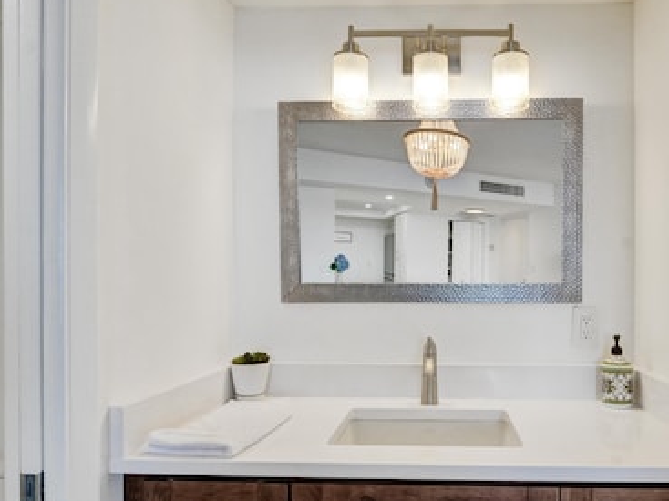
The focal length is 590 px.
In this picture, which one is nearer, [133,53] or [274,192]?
[133,53]

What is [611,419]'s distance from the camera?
1.55m

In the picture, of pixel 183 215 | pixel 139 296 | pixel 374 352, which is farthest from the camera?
pixel 374 352

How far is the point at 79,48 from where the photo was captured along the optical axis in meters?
1.26

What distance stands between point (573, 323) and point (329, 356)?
82 centimetres

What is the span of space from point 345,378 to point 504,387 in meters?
0.52

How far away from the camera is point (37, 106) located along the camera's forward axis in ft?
4.08

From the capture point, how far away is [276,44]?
6.78 feet

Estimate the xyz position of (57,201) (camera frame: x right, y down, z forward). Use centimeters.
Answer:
(-54, -9, 123)

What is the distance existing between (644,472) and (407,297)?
0.96m

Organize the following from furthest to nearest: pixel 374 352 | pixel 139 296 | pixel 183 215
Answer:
pixel 374 352, pixel 183 215, pixel 139 296

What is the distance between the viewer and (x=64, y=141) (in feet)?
4.05

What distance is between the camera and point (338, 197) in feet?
6.55

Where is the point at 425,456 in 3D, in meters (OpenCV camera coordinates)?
(0.20, 0.45, 1.24)

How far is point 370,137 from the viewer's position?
200 cm

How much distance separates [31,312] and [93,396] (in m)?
0.20

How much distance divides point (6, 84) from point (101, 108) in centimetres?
17

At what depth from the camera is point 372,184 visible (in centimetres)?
199

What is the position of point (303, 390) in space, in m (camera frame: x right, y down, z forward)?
(-0.10, 0.47, 1.94)

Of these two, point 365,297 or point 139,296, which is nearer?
point 139,296

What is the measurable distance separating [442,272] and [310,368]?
0.54 meters

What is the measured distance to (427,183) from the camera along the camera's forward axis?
1.96 meters

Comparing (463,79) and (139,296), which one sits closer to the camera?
(139,296)
